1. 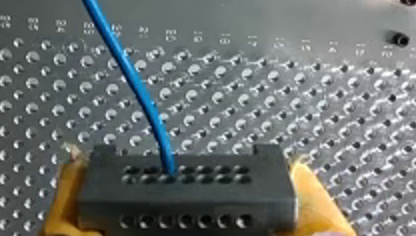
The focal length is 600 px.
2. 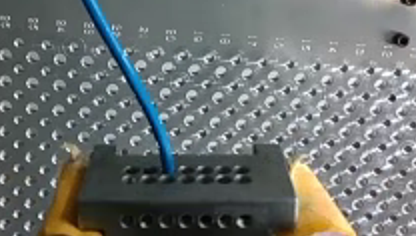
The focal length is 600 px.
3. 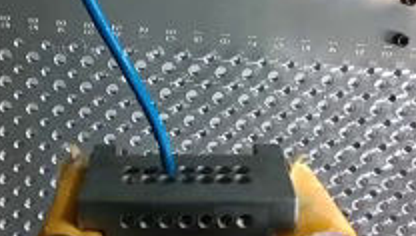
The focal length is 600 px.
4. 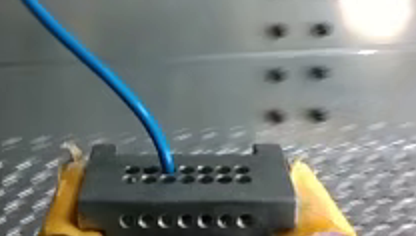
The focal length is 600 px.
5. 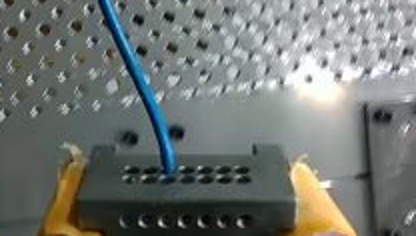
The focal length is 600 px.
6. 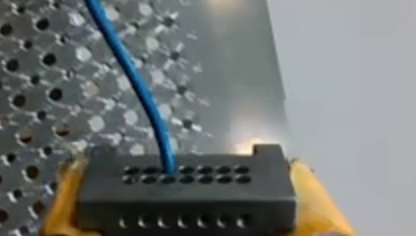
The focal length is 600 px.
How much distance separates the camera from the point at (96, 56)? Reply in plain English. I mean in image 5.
Maybe 38.1 cm.

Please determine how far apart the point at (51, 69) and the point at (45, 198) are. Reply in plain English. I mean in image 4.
Roughly 9.4 cm.

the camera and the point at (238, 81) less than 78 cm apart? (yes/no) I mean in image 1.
yes

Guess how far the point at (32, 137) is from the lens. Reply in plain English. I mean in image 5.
37.9 cm.

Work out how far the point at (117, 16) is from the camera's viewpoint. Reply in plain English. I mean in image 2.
Roughly 43.0 cm.

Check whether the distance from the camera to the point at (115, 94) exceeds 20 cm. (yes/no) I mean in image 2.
yes

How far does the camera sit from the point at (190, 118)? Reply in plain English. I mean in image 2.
It's about 46.3 cm away.

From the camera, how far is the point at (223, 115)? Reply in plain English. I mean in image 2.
Estimated at 46.0 cm.

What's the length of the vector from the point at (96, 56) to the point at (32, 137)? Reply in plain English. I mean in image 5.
Looks like 6.5 cm.

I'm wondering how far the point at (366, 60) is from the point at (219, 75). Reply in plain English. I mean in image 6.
My estimate is 9.7 cm.

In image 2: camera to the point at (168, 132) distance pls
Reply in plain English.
Approximately 46.2 cm.

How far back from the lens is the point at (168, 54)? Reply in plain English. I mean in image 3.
That's 44.2 cm.

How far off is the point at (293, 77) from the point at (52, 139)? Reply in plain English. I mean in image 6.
Just about 14.7 cm.

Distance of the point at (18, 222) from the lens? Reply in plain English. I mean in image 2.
That's 48.1 cm.

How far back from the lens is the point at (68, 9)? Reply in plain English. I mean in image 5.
Maybe 37.6 cm.

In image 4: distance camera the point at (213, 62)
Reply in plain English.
Estimated at 41.7 cm.

